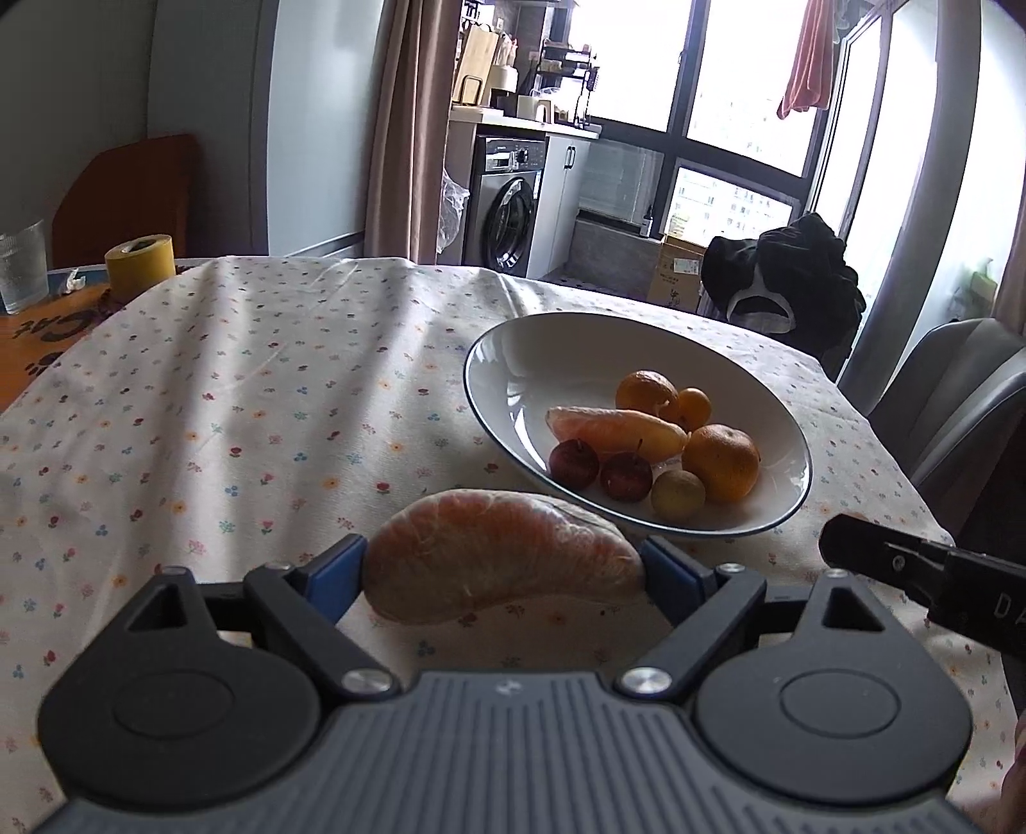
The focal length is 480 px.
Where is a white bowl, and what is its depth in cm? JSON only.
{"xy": [513, 360], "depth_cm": 29.0}
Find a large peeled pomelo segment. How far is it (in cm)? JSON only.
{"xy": [501, 555], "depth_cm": 12.5}
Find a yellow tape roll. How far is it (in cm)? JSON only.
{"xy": [140, 263], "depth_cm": 34.4}
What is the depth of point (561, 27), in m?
2.052
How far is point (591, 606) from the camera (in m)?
0.186
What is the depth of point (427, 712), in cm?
5.3
